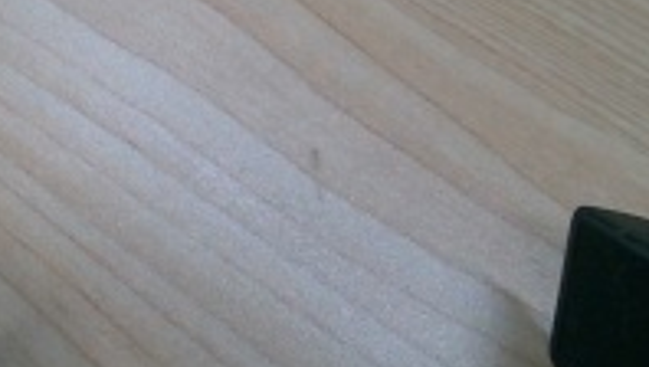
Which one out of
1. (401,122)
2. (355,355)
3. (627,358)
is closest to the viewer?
(627,358)

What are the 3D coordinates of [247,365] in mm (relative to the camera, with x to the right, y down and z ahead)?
(-11, 26, 101)

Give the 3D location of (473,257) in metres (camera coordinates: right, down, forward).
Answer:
(0.022, 0.012, 0.116)

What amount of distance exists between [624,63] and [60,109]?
0.102 meters

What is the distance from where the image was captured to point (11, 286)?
3.95 inches

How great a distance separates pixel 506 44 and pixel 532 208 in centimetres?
3.4

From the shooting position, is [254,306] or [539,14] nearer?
[254,306]

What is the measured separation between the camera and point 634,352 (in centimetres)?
8.4

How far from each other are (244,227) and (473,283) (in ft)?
0.118

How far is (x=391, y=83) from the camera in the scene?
0.130 metres

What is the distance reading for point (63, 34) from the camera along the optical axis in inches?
4.88

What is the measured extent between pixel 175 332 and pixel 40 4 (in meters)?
0.068

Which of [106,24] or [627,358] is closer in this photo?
[627,358]

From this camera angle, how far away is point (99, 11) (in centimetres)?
12.8

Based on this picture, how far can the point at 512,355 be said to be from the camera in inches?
4.31

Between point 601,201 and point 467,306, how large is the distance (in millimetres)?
31

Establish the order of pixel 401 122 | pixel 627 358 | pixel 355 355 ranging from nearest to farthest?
pixel 627 358, pixel 355 355, pixel 401 122

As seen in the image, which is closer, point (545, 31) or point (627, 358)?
point (627, 358)

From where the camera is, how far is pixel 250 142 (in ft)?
0.391

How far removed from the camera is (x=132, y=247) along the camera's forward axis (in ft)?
0.350

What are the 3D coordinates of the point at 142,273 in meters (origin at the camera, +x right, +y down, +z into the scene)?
(-0.028, 0.014, 0.105)

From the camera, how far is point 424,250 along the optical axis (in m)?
0.115

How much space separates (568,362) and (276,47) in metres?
0.070
